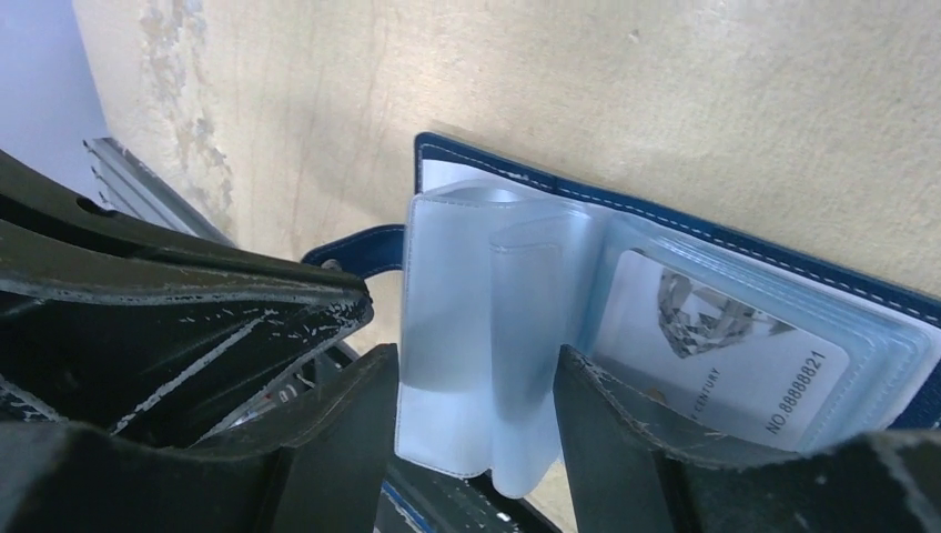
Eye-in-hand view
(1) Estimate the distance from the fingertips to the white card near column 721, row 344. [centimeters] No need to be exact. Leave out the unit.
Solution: 7
